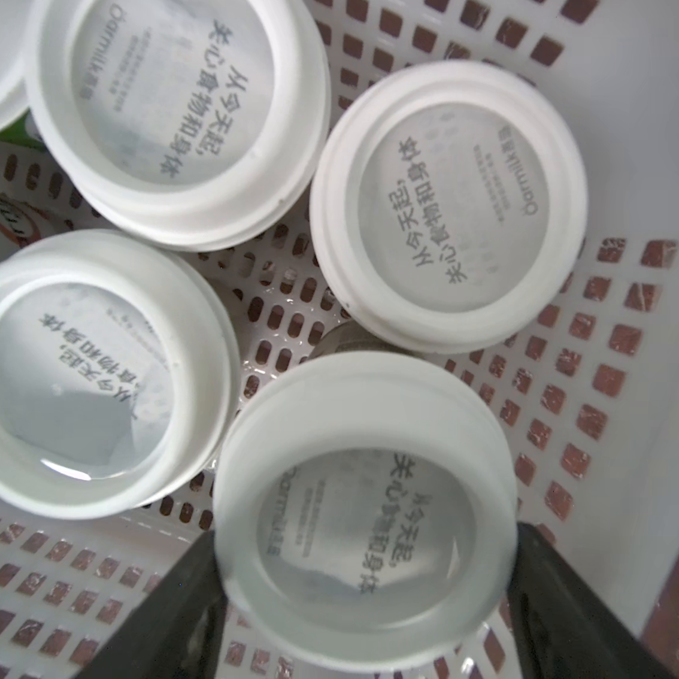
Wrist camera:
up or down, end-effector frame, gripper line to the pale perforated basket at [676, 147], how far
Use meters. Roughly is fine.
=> up: 0.08 m
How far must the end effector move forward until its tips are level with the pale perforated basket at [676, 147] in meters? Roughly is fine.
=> 0.04 m
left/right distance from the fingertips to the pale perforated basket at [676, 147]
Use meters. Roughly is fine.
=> right: 0.07 m
